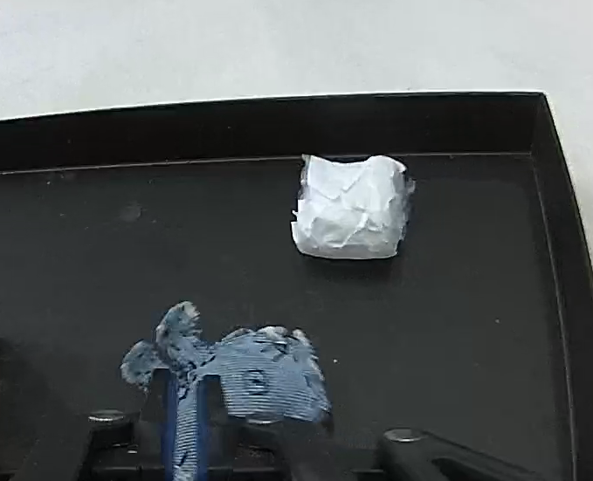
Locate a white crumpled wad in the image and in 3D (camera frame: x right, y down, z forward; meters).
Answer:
[351, 218], at (0.021, -0.008, 0.249)

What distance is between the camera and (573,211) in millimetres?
231

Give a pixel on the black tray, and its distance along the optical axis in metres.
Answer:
(572,284), 0.229 metres

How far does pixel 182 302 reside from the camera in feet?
0.867

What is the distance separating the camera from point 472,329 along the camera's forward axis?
242 millimetres

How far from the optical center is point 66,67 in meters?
0.418

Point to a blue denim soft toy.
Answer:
[253,367]

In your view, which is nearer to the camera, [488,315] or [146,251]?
[488,315]

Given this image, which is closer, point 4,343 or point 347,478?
point 347,478

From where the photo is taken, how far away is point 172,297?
0.267 m

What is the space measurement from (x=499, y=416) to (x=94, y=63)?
340 mm

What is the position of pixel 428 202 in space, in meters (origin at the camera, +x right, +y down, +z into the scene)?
(0.058, -0.016, 0.283)

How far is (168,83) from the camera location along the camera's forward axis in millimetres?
387

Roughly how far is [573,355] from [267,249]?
13.3 centimetres

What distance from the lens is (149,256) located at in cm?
28.2

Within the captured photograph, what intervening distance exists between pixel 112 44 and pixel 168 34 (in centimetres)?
4.1

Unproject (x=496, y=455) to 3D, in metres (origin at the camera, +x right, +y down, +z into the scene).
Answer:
(0.071, 0.073, 0.209)

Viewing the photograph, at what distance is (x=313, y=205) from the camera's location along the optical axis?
255mm

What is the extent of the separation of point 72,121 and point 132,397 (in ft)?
0.478

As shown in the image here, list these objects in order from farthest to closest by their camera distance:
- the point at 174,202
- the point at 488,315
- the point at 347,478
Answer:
the point at 174,202 → the point at 488,315 → the point at 347,478
